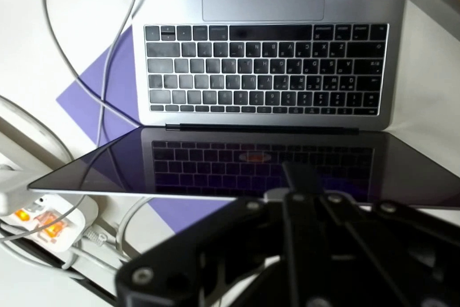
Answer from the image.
Find the true width of the keyboard seen at (239, 68). Measure in mm. Number only. Answer: 100
I need the length of the keyboard seen at (239, 68). Measure in mm. Number only. Answer: 275
From this vantage point, how far off is the keyboard seen at (239, 68) (mm)? Number only. Answer: 382
